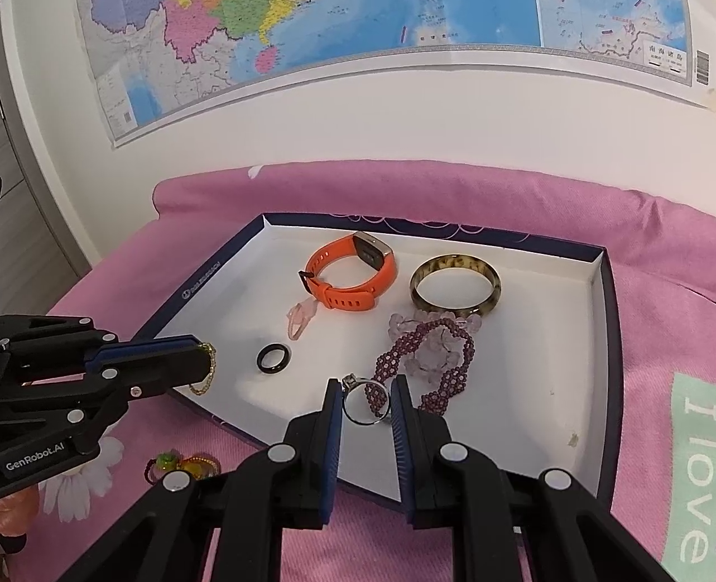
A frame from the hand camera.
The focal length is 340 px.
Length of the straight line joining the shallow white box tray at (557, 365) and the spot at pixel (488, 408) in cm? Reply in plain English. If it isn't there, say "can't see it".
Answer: 5.0 cm
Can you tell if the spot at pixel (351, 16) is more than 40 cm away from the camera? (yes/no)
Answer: No.
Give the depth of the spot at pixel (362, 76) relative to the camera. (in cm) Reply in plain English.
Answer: Around 28.3 cm.
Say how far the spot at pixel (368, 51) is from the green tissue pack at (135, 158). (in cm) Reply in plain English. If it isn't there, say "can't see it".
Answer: can't see it
